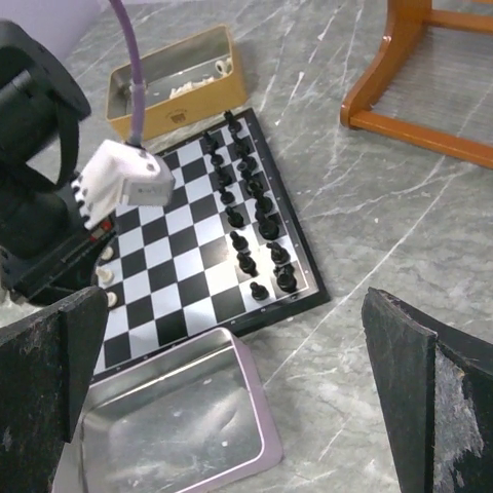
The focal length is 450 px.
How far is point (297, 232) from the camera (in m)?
0.451
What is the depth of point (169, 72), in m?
0.675
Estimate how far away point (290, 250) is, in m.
0.445
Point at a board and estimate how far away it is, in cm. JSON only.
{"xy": [192, 231], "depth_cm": 50.0}
